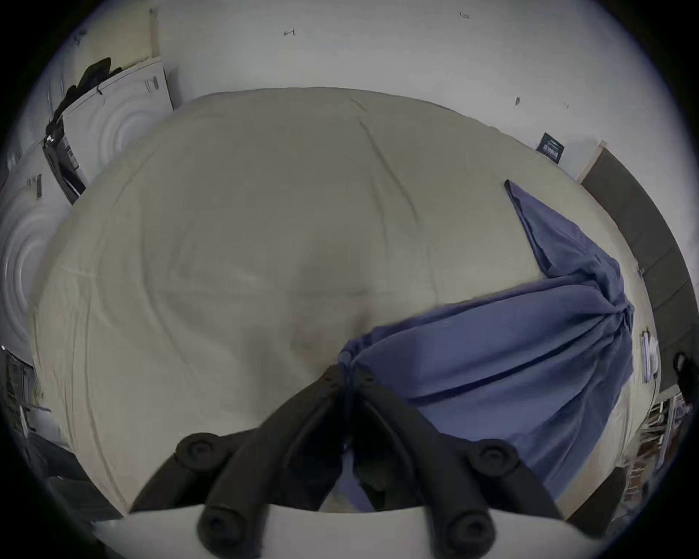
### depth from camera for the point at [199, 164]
around 21.0 cm

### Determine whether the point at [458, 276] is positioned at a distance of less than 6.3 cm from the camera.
no

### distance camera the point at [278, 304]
around 12.9 cm

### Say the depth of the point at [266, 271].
around 13.9 cm

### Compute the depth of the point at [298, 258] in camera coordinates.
around 14.6 cm

